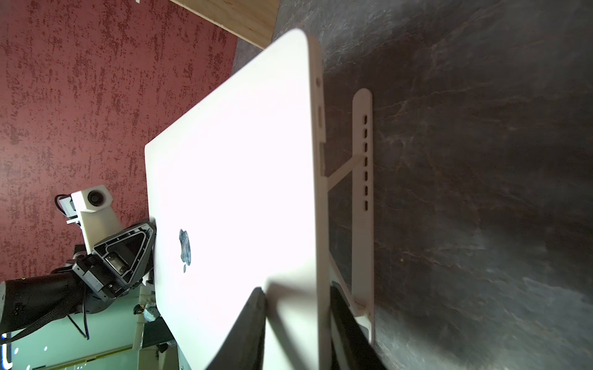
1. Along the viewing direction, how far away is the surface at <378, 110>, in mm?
about 211 mm
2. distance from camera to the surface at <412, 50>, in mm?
about 188 mm
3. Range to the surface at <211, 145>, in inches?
about 5.4 in
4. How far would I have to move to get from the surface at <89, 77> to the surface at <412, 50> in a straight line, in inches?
about 28.9 in
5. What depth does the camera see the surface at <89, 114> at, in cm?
about 55.3 cm
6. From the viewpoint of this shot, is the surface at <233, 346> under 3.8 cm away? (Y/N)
N
